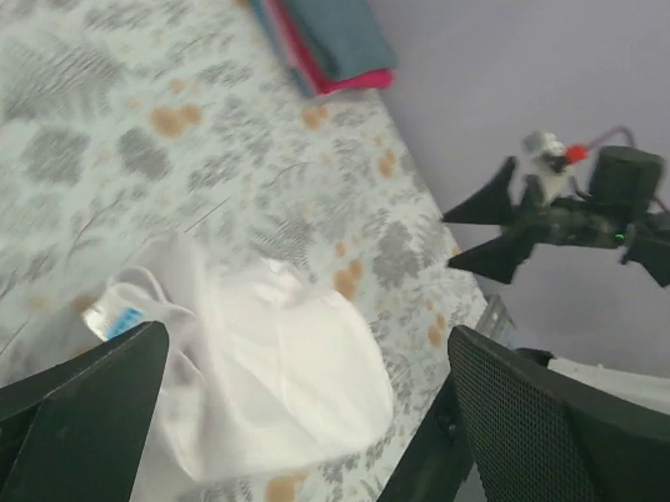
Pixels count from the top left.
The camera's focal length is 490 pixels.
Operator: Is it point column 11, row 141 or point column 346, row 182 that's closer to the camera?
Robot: Point column 11, row 141.
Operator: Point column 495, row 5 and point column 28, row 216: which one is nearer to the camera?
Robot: Point column 28, row 216.
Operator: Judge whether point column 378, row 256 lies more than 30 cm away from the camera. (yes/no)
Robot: Yes.
